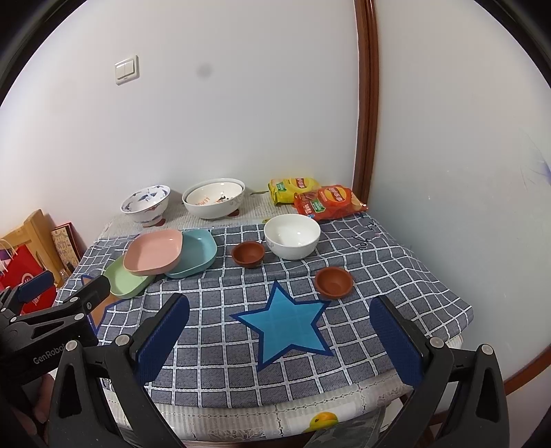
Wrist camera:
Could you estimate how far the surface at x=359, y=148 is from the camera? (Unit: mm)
719 millimetres

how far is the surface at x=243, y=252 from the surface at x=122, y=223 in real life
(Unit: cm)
51 centimetres

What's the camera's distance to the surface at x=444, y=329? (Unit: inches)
11 inches

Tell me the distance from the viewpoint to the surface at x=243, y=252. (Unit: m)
0.47 metres

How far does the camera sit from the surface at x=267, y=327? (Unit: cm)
33 centimetres

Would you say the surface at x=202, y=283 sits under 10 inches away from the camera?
no

